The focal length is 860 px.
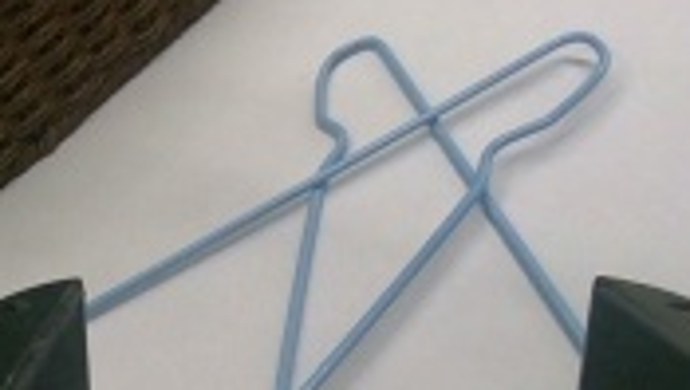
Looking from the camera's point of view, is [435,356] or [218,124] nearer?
[435,356]

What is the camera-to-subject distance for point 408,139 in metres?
0.353

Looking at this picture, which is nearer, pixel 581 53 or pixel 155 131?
pixel 581 53

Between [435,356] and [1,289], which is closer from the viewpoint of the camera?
[435,356]

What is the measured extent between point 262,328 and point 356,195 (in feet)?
0.227

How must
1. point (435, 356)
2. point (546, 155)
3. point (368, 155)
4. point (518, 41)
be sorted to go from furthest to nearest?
point (518, 41)
point (368, 155)
point (546, 155)
point (435, 356)

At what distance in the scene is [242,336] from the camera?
295 mm

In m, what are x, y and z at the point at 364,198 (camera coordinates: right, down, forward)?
(0.007, 0.002, 0.333)

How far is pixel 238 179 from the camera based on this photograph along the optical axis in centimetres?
35.9

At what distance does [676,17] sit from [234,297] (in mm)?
211

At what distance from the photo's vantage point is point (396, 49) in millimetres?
401

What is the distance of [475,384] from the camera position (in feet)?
0.856

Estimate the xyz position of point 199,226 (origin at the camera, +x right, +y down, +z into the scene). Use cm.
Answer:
(-5.9, 1.3, 34.4)

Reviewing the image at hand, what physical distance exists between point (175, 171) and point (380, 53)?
0.350 ft

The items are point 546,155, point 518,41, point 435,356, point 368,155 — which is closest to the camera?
point 435,356

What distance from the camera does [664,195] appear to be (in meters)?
0.301

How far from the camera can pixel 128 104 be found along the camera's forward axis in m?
0.421

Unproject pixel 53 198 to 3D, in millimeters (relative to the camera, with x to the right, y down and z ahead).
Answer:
(-133, 2, 381)

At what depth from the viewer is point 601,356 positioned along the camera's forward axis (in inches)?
4.10

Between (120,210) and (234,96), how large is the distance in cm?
8.0

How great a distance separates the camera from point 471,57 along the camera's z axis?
1.254 feet

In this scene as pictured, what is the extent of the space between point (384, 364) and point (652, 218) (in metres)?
0.101
